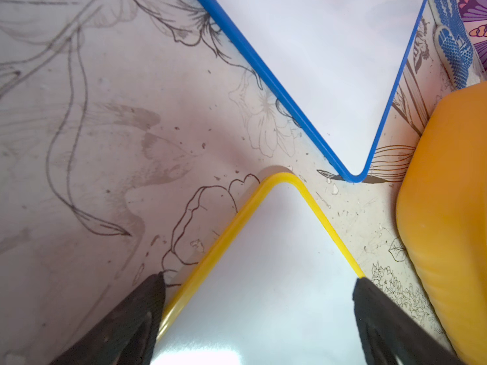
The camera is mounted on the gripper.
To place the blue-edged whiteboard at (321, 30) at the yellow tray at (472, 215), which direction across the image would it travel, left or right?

Right

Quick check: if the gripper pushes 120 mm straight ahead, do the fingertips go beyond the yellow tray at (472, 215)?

Yep

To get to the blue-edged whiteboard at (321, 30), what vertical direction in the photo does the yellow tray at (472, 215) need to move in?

Up

